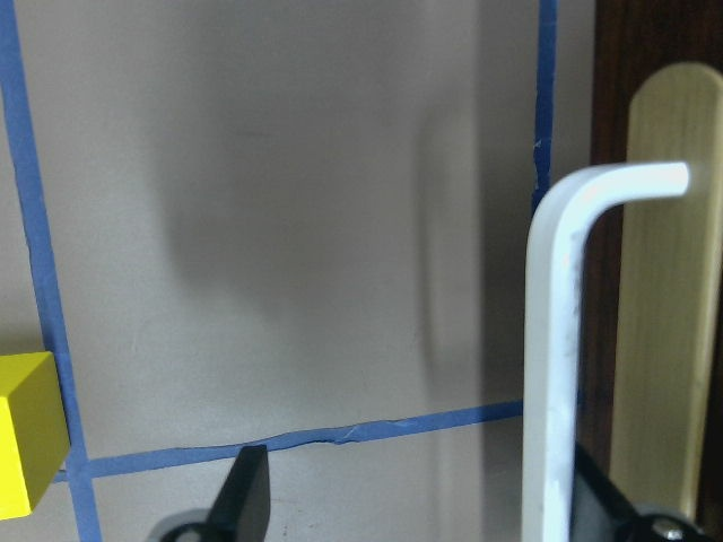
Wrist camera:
how far left or right do the fingers have to go to be in line with the block @ (34,429)
14.7 cm to the left
What forward advance puts the fingertips level with the block @ (34,429)?
about 5.0 cm
